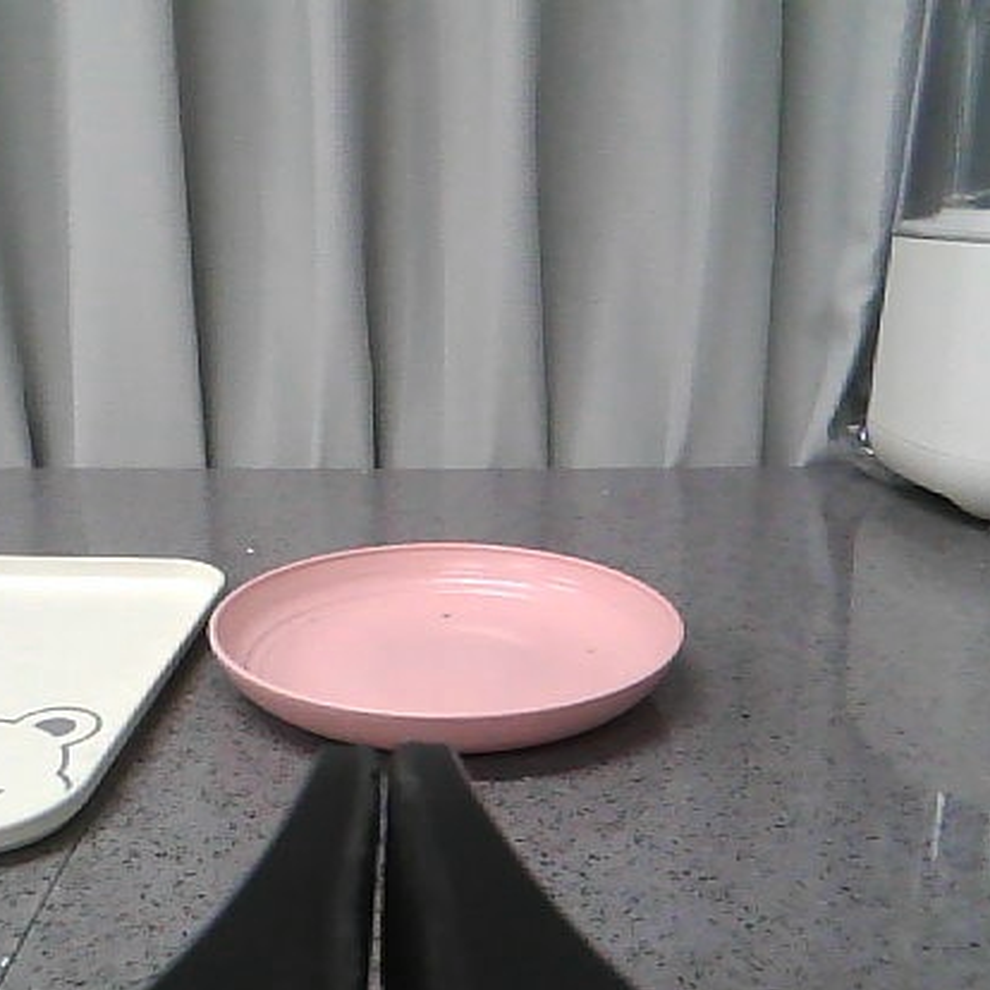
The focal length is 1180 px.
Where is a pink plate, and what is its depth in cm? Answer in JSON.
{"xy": [469, 646], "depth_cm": 53.2}
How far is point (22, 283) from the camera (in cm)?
87.4
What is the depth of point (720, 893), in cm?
36.0
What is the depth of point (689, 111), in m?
0.810
